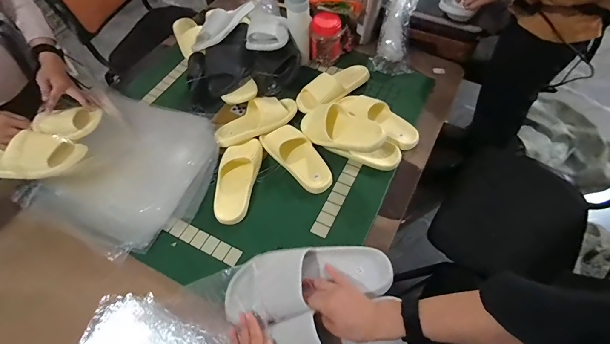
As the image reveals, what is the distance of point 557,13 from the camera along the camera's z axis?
80.9cm

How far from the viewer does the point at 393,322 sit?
0.419 metres

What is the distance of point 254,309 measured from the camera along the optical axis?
488 mm

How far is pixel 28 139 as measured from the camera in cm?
71.8

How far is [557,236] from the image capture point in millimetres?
993

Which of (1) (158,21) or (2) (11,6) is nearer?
(2) (11,6)

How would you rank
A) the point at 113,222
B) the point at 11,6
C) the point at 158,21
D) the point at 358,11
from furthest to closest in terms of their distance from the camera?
the point at 158,21, the point at 358,11, the point at 11,6, the point at 113,222

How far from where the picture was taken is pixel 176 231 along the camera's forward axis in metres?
0.732

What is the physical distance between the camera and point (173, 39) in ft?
3.834

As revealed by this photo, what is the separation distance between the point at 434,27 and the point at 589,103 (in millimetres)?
1771

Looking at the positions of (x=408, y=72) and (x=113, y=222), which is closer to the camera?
(x=113, y=222)

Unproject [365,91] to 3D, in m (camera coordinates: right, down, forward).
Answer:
(0.190, -0.256, 0.990)

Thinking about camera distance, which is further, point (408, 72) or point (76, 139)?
point (408, 72)

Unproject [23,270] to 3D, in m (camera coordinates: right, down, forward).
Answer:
(-0.633, 0.222, 0.707)

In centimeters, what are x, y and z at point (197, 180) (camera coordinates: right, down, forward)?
(-26.7, 2.2, 77.8)

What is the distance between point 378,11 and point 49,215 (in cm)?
112.1

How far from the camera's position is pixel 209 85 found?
0.888 m

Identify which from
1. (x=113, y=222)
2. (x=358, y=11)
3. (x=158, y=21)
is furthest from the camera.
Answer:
(x=158, y=21)

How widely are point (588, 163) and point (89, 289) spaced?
215.4 cm

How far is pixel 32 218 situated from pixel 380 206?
2.827 ft

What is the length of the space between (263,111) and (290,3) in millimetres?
318

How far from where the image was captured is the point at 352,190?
2.587 feet

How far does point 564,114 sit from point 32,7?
229.9 cm
